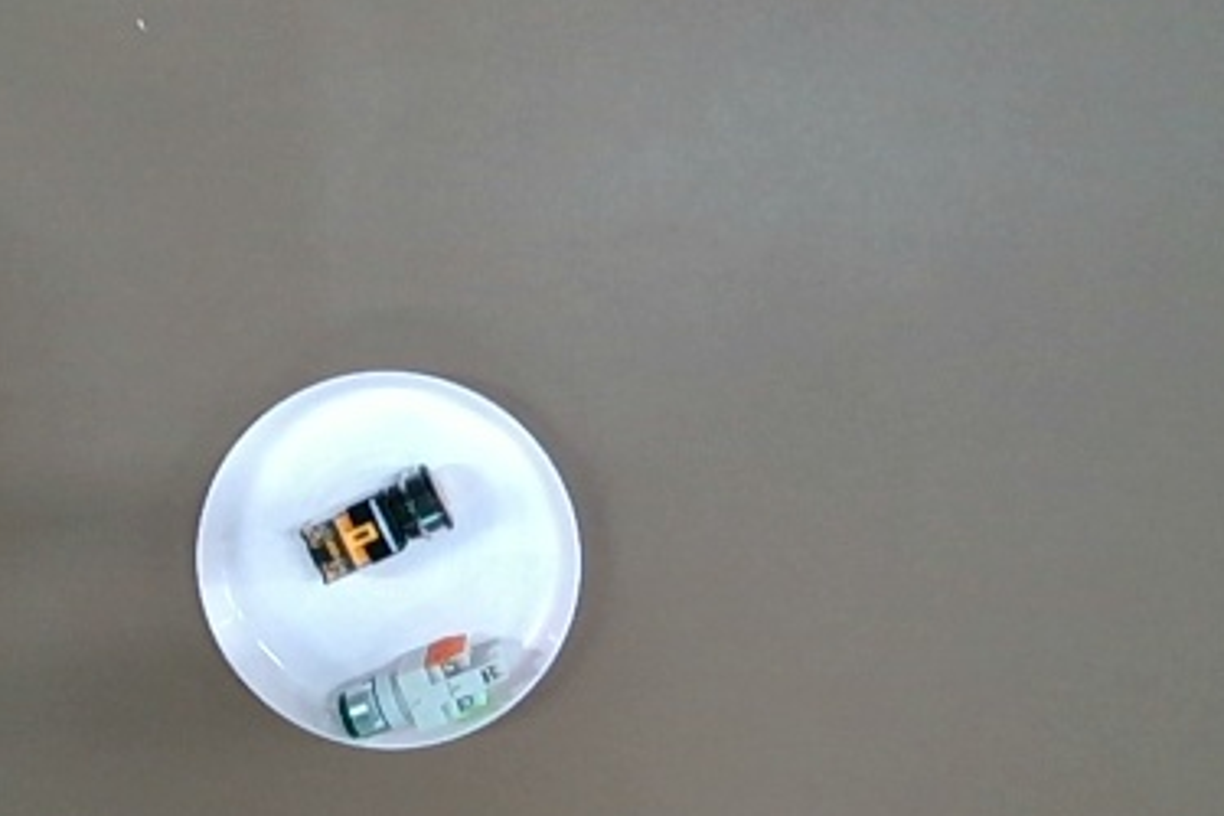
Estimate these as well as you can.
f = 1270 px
how wide the small white plate is?
A. 2.3 centimeters
B. 9.2 centimeters
C. 4.6 centimeters
D. 18.3 centimeters
Answer: D.
